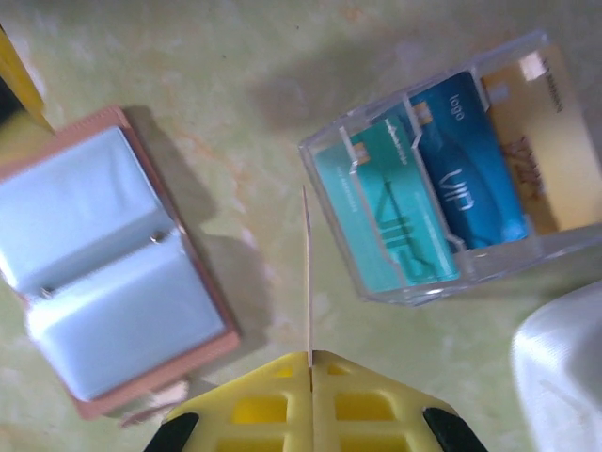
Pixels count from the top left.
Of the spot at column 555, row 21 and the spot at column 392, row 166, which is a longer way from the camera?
the spot at column 555, row 21
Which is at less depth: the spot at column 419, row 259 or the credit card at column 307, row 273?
the spot at column 419, row 259
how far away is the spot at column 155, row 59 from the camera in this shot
214 mm
